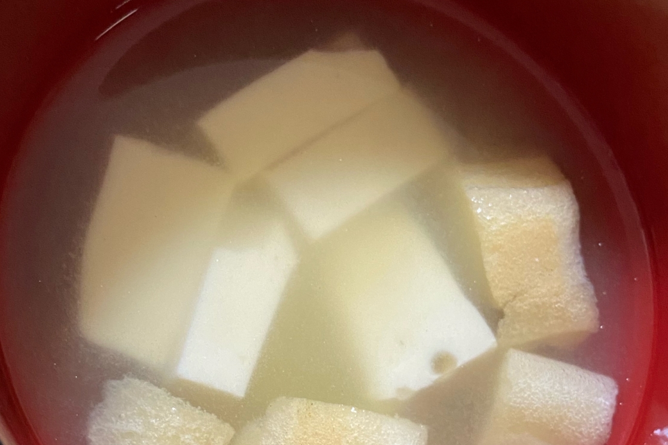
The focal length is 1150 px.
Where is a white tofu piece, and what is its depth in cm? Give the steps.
Position in the image: (149, 250)
Opposite edges: (127, 353), (168, 152)
Apparent size = √((168 − 127)² + (353 − 152)²) = 205 px
Physical size ≈ 2.8 cm
Depth = focal length × physical size / apparent size = 1150 × 2.8 / 205 = 15.7 cm
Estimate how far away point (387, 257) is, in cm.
16.6
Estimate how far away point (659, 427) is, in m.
0.17
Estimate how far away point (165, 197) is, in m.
0.16
